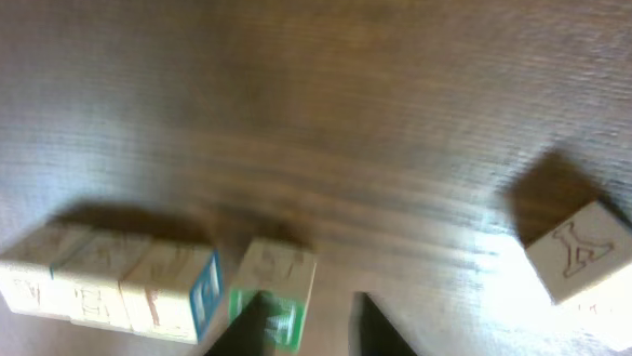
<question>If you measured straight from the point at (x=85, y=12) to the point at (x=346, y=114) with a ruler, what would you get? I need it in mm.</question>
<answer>99 millimetres.</answer>
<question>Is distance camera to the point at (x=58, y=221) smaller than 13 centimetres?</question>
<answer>No.</answer>
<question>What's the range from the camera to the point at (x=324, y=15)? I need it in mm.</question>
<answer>112 millimetres.</answer>
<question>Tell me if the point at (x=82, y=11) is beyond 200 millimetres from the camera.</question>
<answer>No.</answer>
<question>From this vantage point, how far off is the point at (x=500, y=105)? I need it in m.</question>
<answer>0.117 metres.</answer>
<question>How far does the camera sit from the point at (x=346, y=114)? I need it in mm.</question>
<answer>126 millimetres.</answer>
